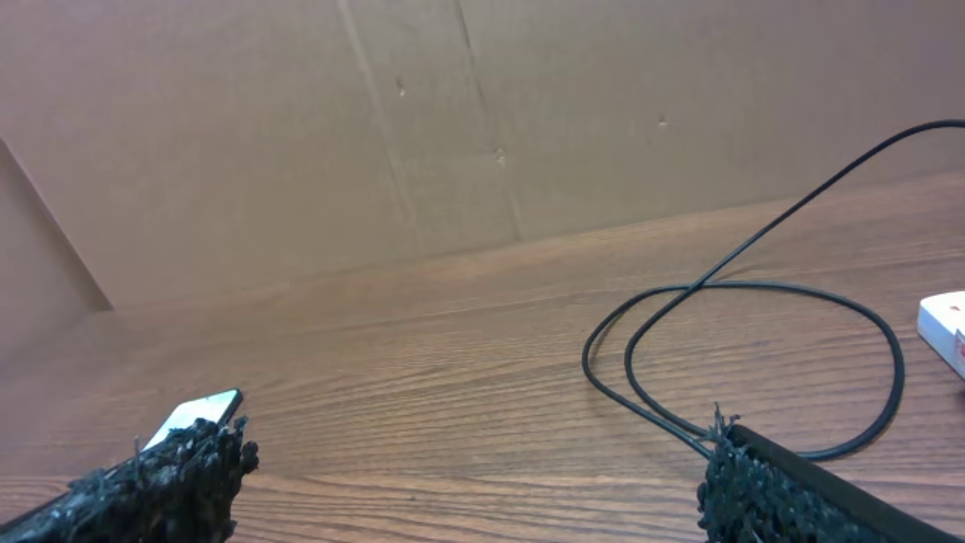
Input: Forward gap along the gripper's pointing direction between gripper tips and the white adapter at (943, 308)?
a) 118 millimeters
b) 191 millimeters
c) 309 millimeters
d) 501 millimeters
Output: b
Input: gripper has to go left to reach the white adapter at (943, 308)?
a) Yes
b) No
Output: b
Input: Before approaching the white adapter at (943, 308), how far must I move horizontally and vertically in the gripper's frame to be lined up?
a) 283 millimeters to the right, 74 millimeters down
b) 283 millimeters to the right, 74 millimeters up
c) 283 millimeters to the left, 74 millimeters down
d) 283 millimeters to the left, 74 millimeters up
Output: a
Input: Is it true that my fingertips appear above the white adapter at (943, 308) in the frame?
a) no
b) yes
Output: a
